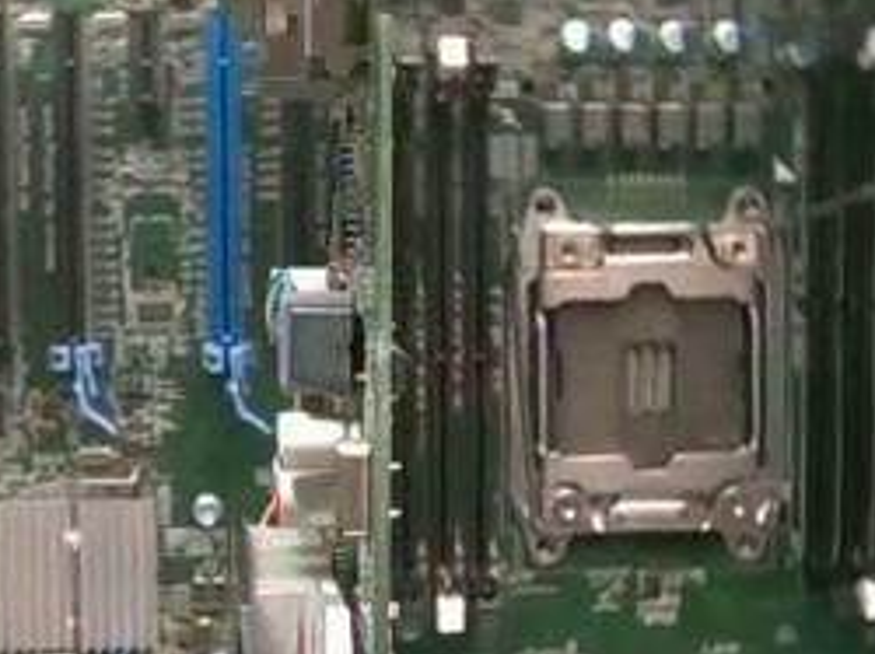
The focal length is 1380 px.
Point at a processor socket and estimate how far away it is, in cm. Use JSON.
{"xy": [649, 323], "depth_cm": 37.6}
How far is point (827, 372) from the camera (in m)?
0.378
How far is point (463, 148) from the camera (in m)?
0.374
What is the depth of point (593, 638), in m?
0.381
